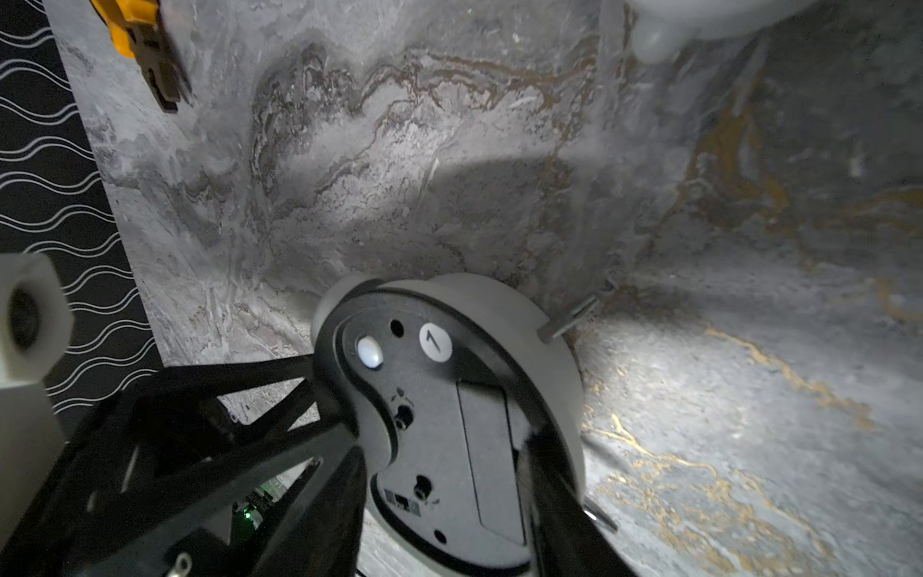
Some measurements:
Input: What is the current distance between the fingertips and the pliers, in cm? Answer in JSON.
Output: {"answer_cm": 31.1}
